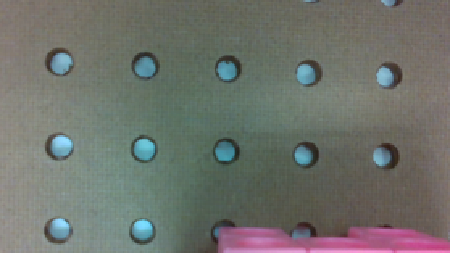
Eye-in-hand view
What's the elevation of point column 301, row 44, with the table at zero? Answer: It's 0 mm up.
